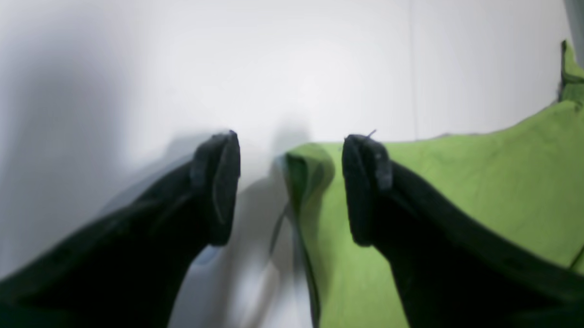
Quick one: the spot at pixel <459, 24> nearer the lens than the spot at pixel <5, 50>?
No.
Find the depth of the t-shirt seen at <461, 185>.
200 mm.
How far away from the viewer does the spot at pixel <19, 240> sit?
92 mm.
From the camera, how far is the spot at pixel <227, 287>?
123 mm.
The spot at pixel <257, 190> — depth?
133 mm.
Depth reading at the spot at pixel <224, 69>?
129 mm.
